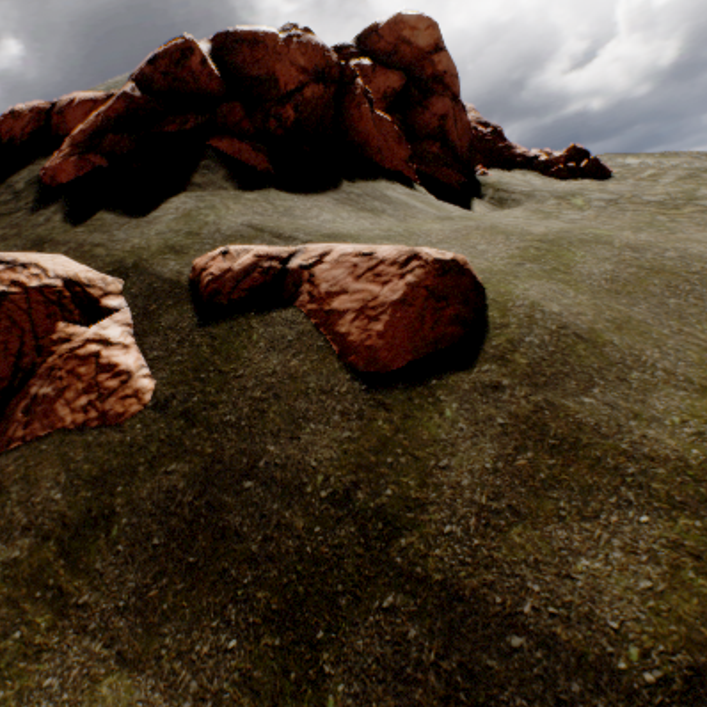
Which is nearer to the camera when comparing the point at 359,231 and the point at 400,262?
the point at 400,262

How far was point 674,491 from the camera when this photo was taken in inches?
250

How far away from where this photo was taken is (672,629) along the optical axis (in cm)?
527

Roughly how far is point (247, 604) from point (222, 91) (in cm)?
1481

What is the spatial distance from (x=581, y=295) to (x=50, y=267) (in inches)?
363

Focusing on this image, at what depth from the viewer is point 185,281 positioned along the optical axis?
10.1m

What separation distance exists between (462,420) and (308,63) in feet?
45.9

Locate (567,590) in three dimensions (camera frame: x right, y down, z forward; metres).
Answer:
(1.90, 2.10, 5.55)

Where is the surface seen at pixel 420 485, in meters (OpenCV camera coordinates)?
(0.70, 1.41, 6.46)

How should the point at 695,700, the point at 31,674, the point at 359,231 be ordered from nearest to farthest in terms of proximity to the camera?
the point at 695,700 < the point at 31,674 < the point at 359,231

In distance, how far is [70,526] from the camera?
7.04 metres

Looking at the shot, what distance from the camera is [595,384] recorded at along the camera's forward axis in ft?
24.9

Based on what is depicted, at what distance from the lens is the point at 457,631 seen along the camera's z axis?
17.8 ft

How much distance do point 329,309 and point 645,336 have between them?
4.62 m

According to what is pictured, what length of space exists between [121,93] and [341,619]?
14.9 m

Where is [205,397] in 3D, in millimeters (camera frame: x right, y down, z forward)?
(-2133, 591, 8067)

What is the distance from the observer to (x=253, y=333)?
347 inches

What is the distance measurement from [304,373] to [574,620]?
4195mm

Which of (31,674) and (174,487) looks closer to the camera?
(31,674)

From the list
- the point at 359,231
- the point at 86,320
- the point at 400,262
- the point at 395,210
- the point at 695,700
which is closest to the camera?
the point at 695,700

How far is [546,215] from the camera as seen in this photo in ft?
63.1

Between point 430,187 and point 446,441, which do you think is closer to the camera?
point 446,441

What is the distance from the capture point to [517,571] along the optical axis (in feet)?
18.7
